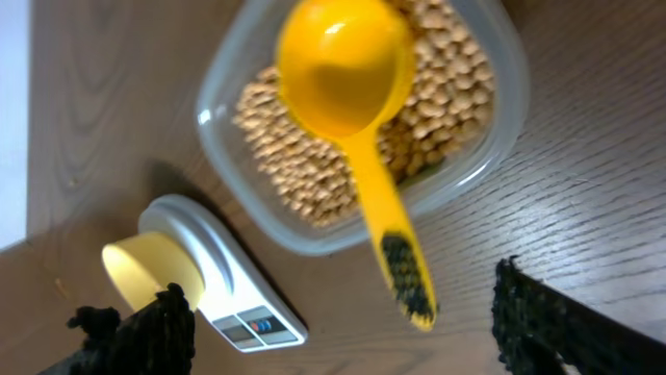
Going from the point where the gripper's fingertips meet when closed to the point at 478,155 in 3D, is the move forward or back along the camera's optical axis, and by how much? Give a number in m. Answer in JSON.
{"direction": "forward", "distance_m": 0.033}

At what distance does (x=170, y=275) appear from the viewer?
325mm

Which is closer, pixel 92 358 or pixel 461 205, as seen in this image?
pixel 92 358

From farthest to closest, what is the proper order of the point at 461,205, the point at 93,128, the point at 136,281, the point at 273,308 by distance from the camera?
the point at 93,128 > the point at 136,281 > the point at 273,308 > the point at 461,205

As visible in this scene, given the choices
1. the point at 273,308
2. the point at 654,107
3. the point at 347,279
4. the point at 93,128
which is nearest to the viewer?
the point at 654,107

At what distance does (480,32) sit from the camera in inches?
4.42

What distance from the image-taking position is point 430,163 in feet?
0.501

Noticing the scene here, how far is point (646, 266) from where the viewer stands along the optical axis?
175mm

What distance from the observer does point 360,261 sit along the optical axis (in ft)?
0.929

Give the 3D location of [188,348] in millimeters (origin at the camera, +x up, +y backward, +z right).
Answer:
(-44, -90, -38)

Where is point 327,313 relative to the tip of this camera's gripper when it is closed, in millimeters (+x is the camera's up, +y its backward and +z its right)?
(-93, -244, -2)

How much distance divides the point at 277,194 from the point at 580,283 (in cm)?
18.8

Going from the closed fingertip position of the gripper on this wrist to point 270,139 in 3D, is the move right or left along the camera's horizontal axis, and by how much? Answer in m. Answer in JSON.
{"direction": "left", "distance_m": 0.035}

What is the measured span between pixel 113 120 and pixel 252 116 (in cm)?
27.9

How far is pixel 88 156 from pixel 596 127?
1.833ft

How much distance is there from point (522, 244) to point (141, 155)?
39.4 centimetres

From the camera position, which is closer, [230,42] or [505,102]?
[505,102]

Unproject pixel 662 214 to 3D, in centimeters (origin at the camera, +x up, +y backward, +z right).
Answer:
(-1.4, -16.2, 16.1)

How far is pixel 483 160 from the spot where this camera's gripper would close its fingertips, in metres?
0.079

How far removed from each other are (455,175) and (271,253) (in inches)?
9.68

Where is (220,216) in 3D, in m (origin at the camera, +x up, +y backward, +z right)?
(-0.033, -0.360, -0.117)

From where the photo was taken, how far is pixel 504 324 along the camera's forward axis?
0.077m

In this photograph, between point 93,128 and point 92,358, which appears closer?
point 92,358

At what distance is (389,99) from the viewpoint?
0.149 meters

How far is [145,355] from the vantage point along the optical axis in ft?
0.235

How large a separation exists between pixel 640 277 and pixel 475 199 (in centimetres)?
9.1

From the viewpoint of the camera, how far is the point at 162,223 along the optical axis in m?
0.350
